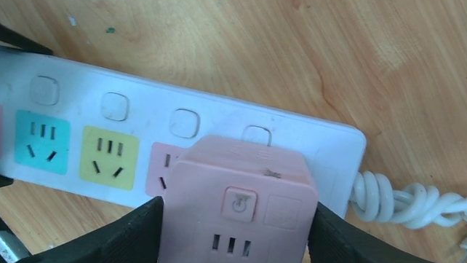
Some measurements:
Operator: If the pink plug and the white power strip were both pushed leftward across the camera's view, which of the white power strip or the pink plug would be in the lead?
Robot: The white power strip
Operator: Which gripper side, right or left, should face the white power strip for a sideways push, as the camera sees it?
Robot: Left
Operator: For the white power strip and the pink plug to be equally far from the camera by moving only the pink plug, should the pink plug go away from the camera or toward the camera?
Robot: Away from the camera
